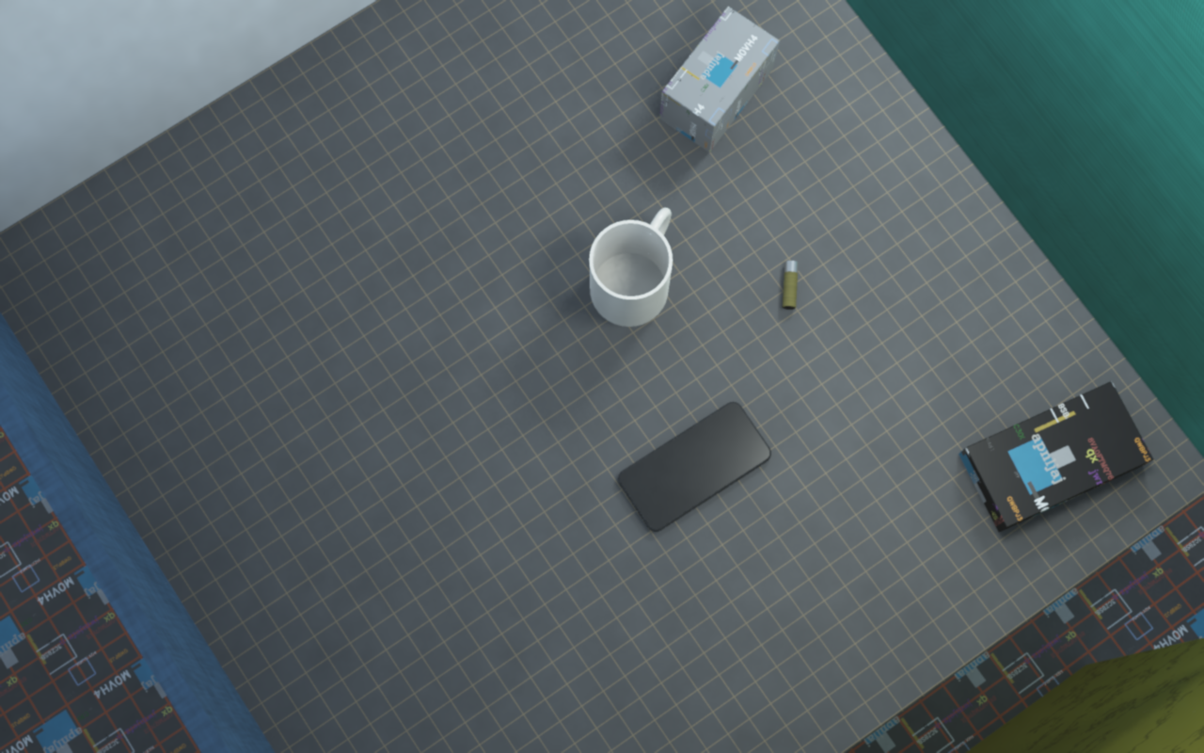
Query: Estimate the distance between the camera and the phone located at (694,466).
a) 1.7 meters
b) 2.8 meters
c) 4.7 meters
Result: a
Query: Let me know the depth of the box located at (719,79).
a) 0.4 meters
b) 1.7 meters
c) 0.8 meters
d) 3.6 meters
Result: b
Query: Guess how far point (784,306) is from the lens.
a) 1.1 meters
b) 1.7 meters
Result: b
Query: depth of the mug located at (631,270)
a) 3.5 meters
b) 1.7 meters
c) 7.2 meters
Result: b
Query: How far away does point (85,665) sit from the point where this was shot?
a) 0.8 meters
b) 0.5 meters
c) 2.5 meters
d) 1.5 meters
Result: c
